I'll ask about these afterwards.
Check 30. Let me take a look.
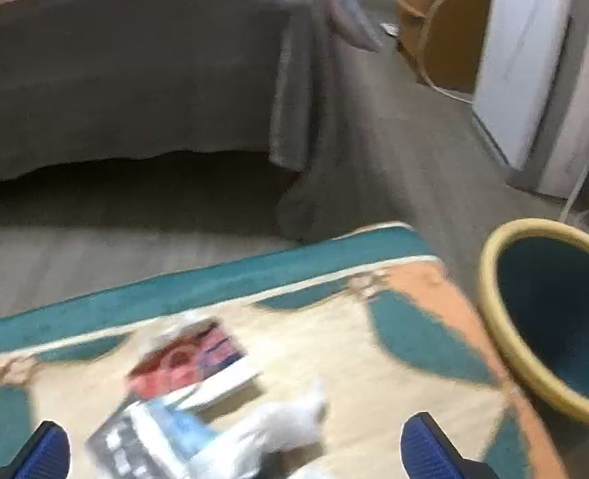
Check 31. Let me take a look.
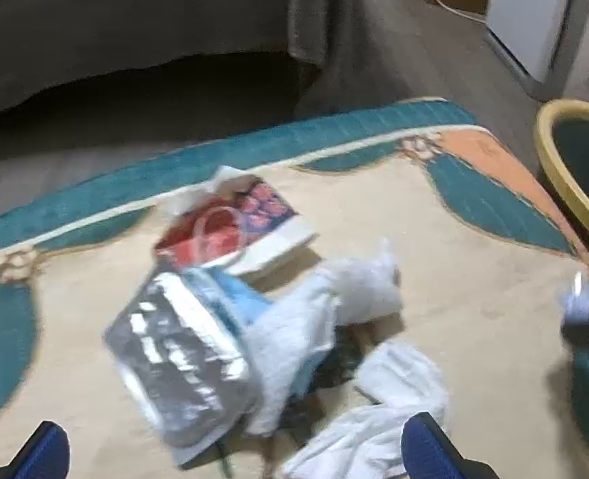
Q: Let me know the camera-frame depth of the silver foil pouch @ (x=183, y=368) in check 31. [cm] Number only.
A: 19.2
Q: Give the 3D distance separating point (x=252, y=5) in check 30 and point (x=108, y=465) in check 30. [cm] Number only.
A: 61.2
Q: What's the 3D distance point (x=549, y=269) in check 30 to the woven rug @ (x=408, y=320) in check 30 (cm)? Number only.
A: 24.9
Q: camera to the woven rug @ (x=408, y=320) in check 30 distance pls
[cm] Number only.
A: 35.6
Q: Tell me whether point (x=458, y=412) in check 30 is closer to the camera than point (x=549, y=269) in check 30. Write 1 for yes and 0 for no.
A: 1
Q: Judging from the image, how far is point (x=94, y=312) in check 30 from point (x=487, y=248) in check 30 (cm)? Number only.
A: 38.3
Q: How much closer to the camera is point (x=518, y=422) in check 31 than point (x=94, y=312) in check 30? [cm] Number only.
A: 14.1
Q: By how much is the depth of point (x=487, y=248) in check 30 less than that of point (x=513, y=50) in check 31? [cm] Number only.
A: 55.7
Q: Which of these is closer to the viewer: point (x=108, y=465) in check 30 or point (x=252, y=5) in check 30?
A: point (x=108, y=465) in check 30
